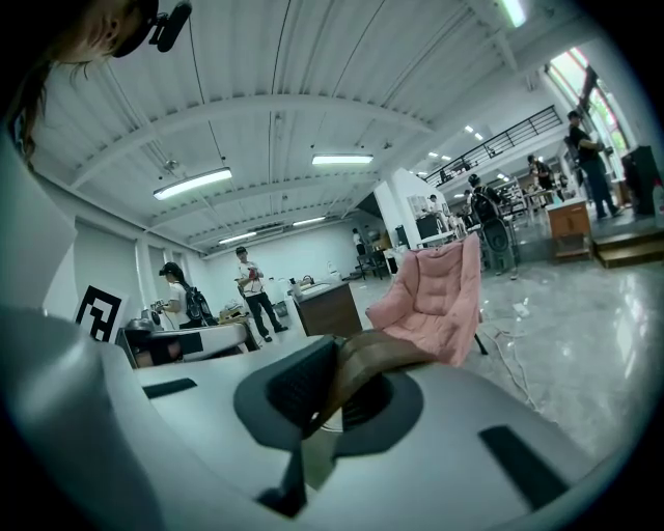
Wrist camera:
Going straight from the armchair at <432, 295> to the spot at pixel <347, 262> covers 3.88 meters.
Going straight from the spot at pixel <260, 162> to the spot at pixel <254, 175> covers 0.38 meters.
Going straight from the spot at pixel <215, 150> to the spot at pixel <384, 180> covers 3.68 meters.
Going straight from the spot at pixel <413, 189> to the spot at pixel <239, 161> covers 4.15 meters.
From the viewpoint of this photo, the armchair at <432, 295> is 1.00 meters away.
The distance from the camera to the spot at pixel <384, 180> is 3.72 meters.
